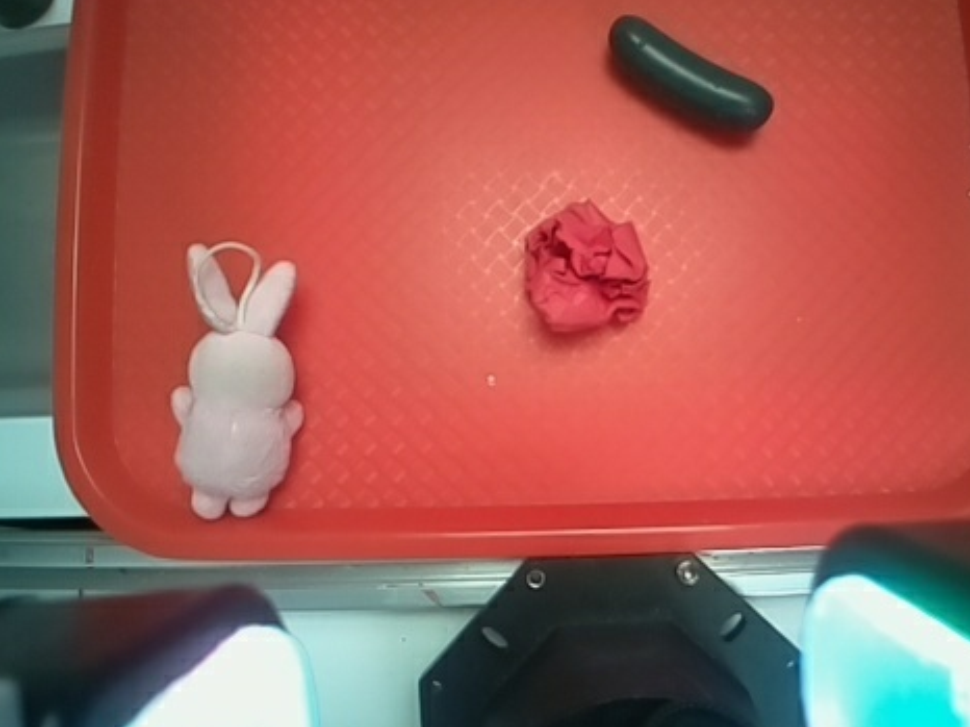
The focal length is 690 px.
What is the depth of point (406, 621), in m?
0.280
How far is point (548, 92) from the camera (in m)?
0.291
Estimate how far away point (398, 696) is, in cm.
27.8
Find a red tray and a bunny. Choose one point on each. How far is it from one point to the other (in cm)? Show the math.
Red tray: at (869, 396), depth ≈ 28.8 cm
Bunny: at (238, 396), depth ≈ 24.9 cm
Gap in the image plane ≈ 24.9 cm
Depth gap = 28.8 − 24.9 = 3.9 cm
Total distance = √(gap in the image plane² + depth gap²) = √(24.9² + 3.9²) = 25.2 cm
